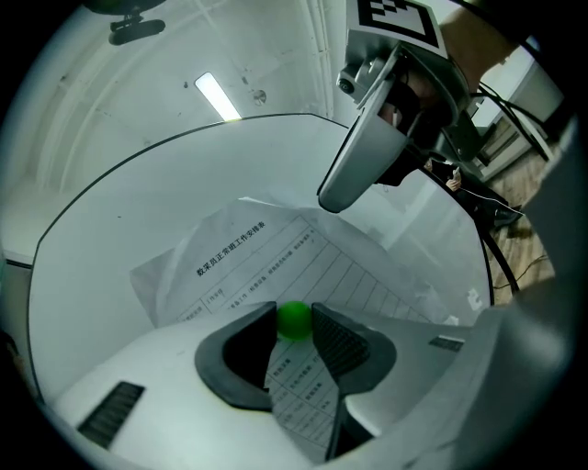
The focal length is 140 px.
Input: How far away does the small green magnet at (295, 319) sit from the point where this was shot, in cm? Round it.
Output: Its depth is about 10 cm.
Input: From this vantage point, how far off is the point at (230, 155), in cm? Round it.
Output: Approximately 22 cm.
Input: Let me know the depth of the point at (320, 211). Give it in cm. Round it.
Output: I'd say 16 cm.
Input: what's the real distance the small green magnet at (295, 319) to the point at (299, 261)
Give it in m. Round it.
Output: Around 0.05 m, point to point.
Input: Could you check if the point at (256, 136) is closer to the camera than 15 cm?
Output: no
